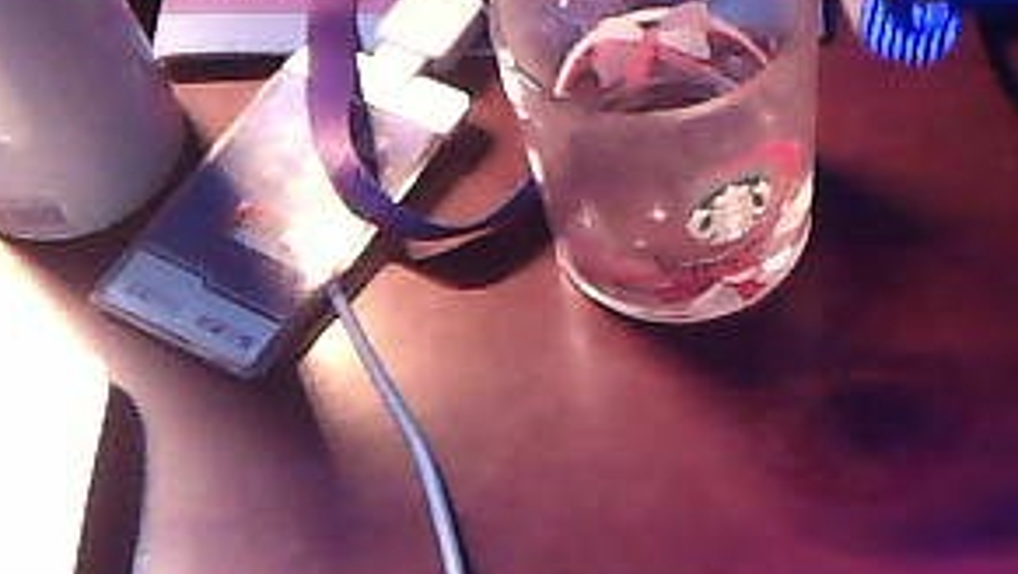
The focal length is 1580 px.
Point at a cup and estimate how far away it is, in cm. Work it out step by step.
Pixel: (655, 15)
Edge pixels: (512, 103), (813, 103)
Apparent size = 813 - 512 = 301 px
Physical size: about 7.1 cm
Distance from the camera = focal length * physical size / apparent size = 1580 * 7.1 / 301 = 37.3 cm
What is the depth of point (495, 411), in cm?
41.5
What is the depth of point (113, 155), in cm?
43.9
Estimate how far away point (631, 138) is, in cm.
35.9
